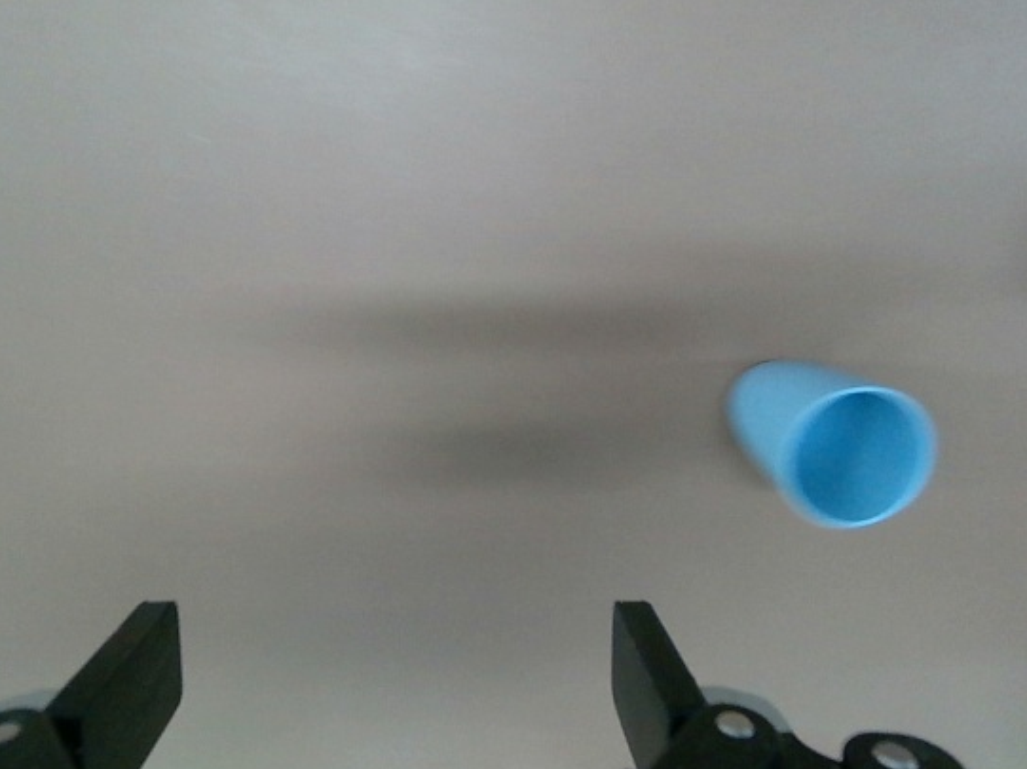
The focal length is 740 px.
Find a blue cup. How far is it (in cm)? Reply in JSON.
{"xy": [845, 445], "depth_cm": 45.0}
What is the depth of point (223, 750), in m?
0.562
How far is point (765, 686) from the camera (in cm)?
55.6
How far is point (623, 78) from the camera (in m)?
0.430
